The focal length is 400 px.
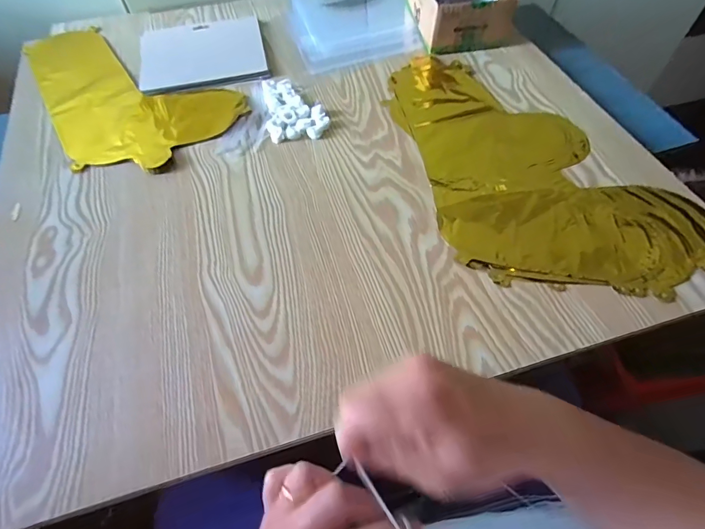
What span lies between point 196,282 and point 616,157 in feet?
1.722

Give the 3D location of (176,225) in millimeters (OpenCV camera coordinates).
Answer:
(-208, -45, 468)

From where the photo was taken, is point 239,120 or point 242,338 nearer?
point 242,338

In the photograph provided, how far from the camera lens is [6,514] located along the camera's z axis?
12.08 inches

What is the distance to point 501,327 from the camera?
383mm

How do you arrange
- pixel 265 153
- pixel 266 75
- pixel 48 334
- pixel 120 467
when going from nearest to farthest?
pixel 120 467
pixel 48 334
pixel 265 153
pixel 266 75

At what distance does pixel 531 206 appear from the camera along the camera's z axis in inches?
18.17

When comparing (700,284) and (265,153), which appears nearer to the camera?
(700,284)

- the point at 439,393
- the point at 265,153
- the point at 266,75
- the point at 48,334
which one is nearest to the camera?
the point at 439,393

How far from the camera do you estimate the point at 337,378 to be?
35.9 cm

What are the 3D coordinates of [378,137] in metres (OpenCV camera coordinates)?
(0.034, -0.170, 0.544)

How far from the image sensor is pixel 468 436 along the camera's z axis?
0.204 m

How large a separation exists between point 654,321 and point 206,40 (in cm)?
75.3

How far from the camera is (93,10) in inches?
31.20

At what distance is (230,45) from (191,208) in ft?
1.172

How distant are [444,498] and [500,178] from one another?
0.393 m

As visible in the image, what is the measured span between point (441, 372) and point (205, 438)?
0.227 m

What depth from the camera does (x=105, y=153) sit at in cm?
53.8

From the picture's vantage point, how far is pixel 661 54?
1.424 m

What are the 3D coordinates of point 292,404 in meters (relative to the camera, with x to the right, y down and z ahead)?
(-0.052, 0.122, 0.345)

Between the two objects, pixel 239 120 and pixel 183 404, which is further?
pixel 239 120

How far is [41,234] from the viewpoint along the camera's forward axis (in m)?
0.467

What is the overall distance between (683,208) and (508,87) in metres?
0.280
